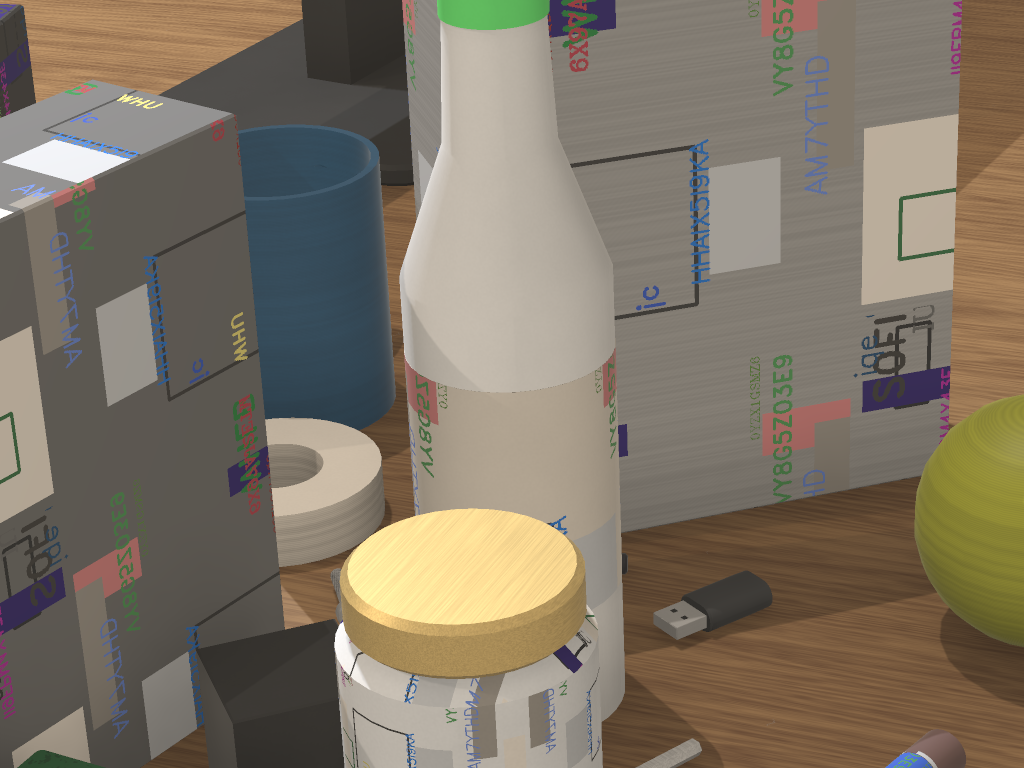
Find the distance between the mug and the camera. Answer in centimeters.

93.7

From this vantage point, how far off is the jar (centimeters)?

62.6

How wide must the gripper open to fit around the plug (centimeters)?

1.4

